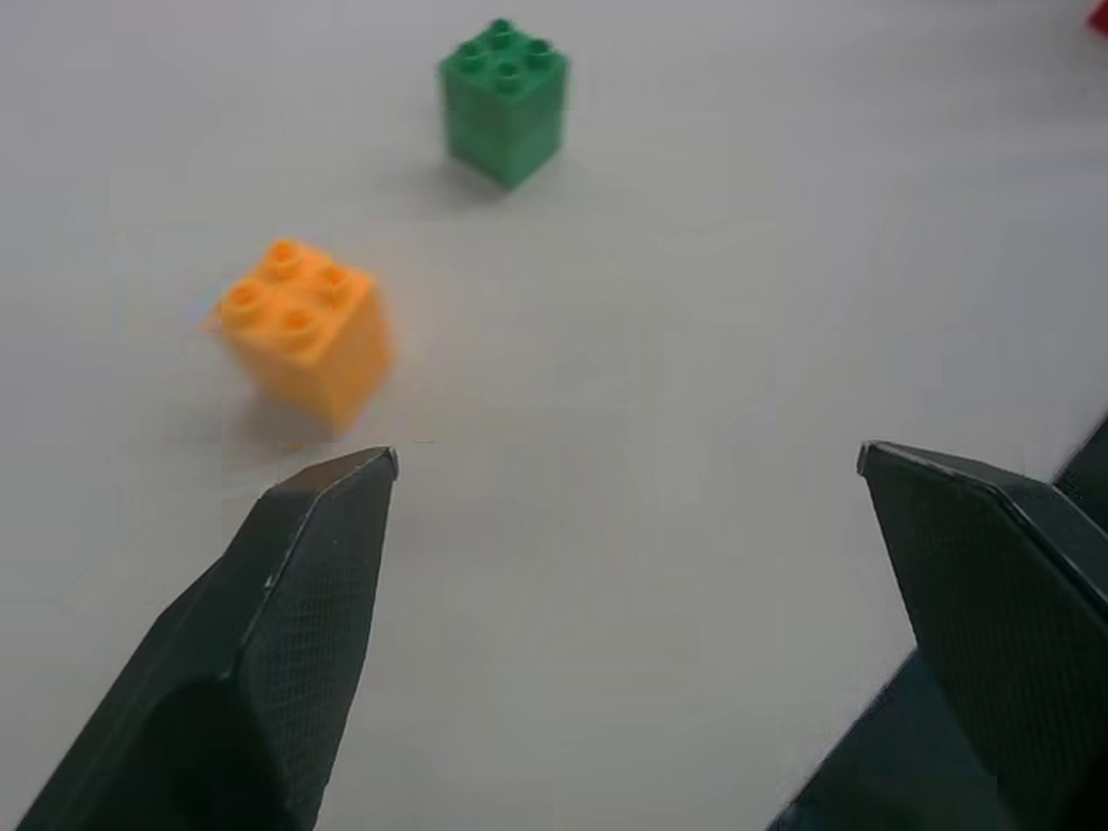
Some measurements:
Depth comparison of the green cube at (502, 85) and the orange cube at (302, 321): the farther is the green cube.
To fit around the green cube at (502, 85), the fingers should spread 1.8 inches.
